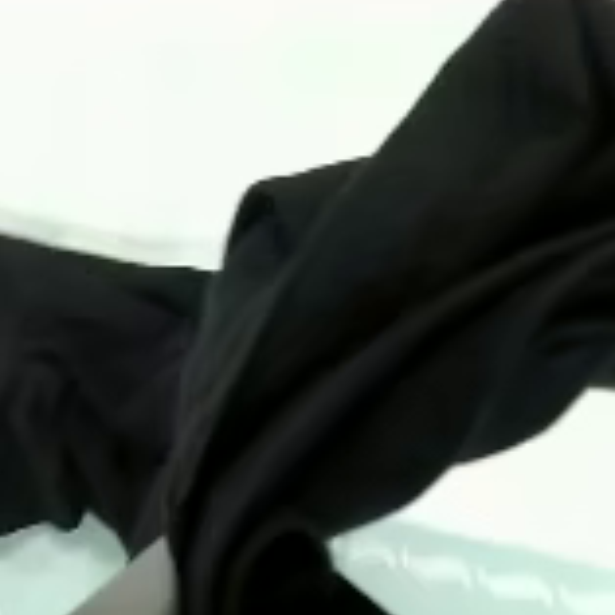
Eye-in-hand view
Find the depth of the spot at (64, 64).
52.4cm
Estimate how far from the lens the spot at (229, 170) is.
47.0cm
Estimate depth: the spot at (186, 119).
48.5cm
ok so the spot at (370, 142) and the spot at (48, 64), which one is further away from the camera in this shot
the spot at (48, 64)
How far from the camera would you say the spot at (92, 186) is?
50.5cm
